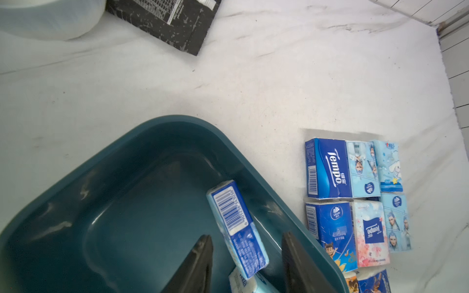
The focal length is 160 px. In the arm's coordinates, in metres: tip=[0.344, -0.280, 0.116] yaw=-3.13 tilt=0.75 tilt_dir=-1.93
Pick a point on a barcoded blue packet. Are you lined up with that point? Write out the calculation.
Barcoded blue packet: pixel (236, 223)
Going straight down, the gripper lands at: (223, 221)
Gap right in the picture ≈ 0.012 m
Gap up in the picture ≈ -0.002 m
Picture right, in the arm's axes = (cos(yaw), sin(yaw)) = (cos(-3.13), sin(-3.13)) = (-1.000, -0.012)
Picture up, in the arm's axes = (-sin(yaw), cos(yaw)) = (0.012, -1.000)
Move = gap right × picture right + gap up × picture up = 0.012 × (-1.000, -0.012) + (-0.002) × (0.012, -1.000) = (-0.012, 0.002) m
Goal = tip + move = (0.344, -0.280) + (-0.012, 0.002) = (0.332, -0.278) m
Length of the move = √((-0.012)² + 0.002²) = 0.012 m
Lined up (within 0.02 m)? 0.012 < 0.02, so yes
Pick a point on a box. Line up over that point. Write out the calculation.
Box: pixel (177, 119)
Going straight down, the gripper lands at: (223, 221)
Gap right in the picture ≈ -0.042 m
Gap up in the picture ≈ 0.076 m
Picture right, in the arm's axes = (cos(yaw), sin(yaw)) = (cos(-3.13), sin(-3.13)) = (-1.000, -0.012)
Picture up, in the arm's axes = (-sin(yaw), cos(yaw)) = (0.012, -1.000)
Move = gap right × picture right + gap up × picture up = -0.042 × (-1.000, -0.012) + 0.076 × (0.012, -1.000) = (0.043, -0.075) m
Goal = tip + move = (0.344, -0.280) + (0.043, -0.075) = (0.387, -0.355) m
Length of the move = √(0.043² + (-0.075)²) = 0.086 m
Already lined up (within 0.02 m)? 0.086 ≥ 0.02, so no
